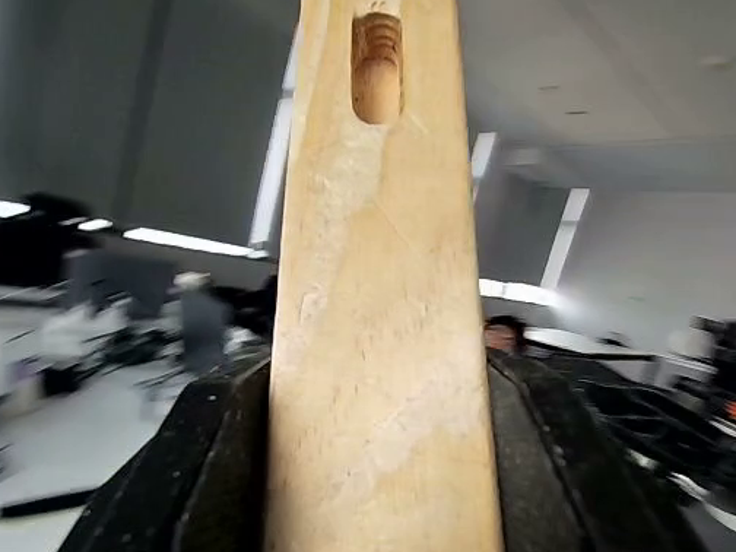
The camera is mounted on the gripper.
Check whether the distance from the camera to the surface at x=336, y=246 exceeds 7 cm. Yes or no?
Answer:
Yes
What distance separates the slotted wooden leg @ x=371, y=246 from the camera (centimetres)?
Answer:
8.6 cm
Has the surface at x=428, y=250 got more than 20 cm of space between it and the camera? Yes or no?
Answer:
No
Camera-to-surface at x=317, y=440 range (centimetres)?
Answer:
7.1 cm
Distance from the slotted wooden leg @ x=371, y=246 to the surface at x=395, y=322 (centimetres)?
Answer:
1.6 cm
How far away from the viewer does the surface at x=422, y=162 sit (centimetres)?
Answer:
9.2 cm
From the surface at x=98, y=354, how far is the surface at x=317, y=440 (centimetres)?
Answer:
116.4 cm
